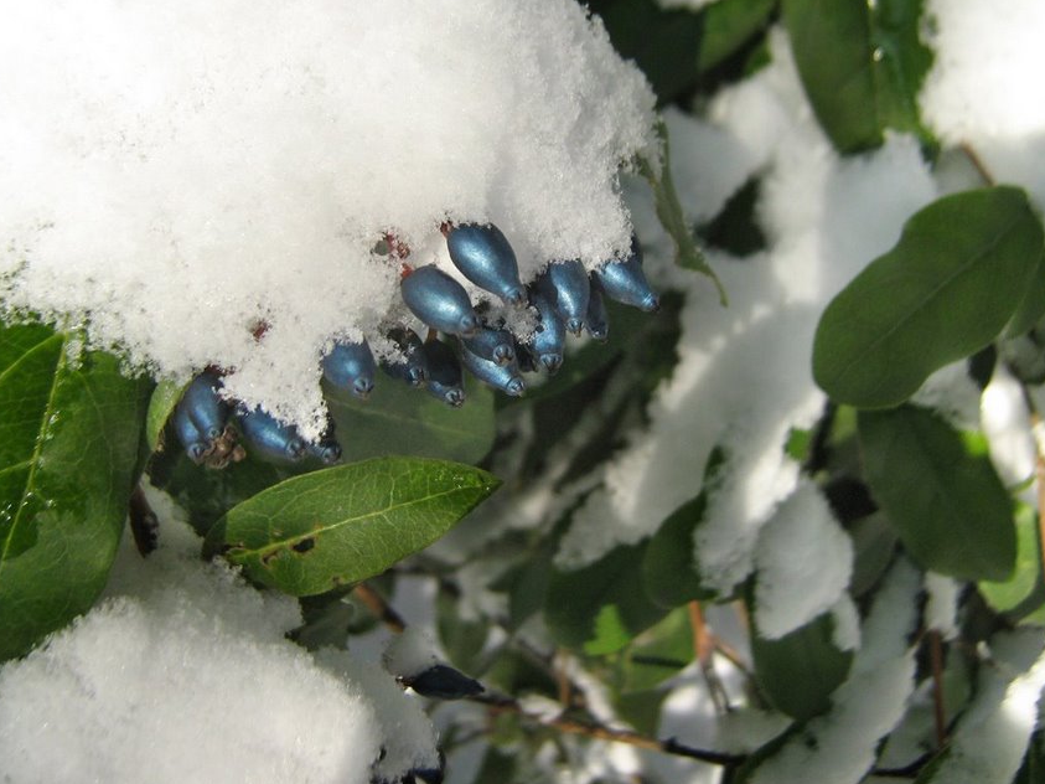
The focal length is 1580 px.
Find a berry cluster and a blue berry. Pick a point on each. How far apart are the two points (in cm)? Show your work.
Berry cluster: at (434, 355), depth: about 16.7 cm
Blue berry: at (548, 335), depth: about 16.2 cm
Offset in the image plane: about 1.2 cm
Depth offset = 16.7 - 16.2 = 0.5 cm
Distance = sqrt(offset in the image plane^2 + depth offset^2) = sqrt(1.2^2 + 0.5^2) = 1.3 cm
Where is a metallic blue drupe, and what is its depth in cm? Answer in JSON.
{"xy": [486, 259], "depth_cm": 15.3}
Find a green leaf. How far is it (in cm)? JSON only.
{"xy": [347, 521], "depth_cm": 16.7}
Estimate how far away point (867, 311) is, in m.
0.185
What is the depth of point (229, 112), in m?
0.156
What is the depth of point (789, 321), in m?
0.226
